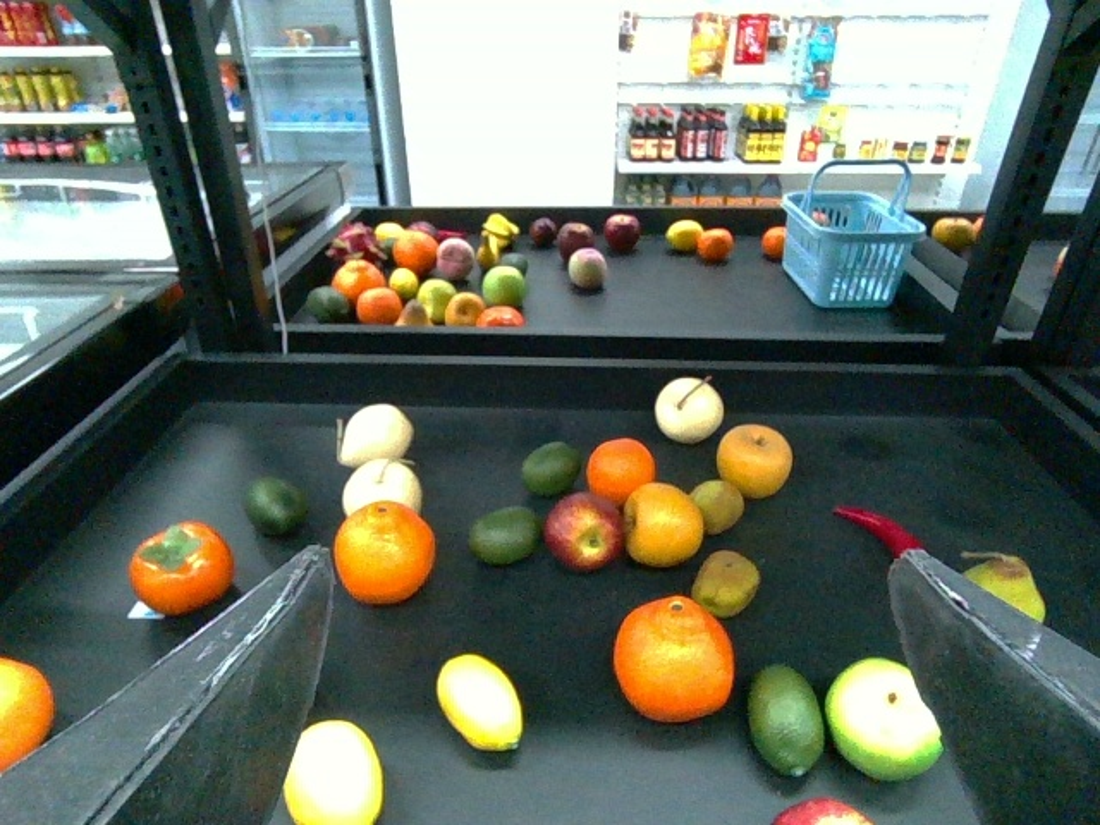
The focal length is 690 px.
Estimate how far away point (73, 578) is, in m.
0.714
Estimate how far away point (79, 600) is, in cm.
68.7
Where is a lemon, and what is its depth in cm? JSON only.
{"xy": [478, 700], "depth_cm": 53.4}
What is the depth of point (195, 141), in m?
0.916
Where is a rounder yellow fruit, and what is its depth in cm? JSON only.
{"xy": [681, 236], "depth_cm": 157.7}
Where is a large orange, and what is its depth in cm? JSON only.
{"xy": [674, 652], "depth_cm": 53.3}
